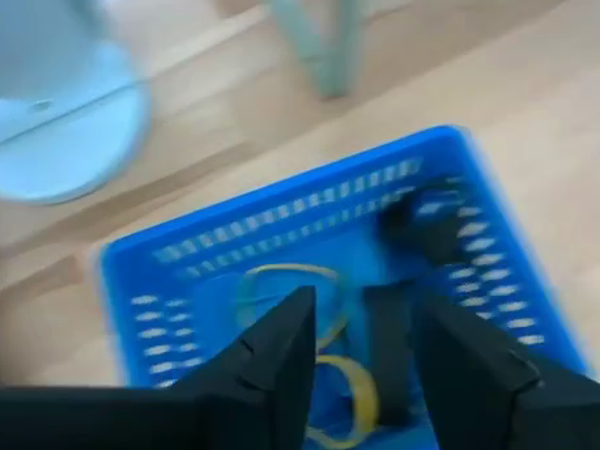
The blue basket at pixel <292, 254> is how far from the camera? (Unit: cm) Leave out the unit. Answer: 21.7
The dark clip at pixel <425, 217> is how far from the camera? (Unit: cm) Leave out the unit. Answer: 17.8
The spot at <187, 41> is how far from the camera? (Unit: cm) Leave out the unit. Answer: 26.3
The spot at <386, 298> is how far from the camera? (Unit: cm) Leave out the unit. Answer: 17.8
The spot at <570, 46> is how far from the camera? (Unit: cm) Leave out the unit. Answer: 25.0
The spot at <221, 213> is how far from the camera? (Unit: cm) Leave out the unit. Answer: 16.8
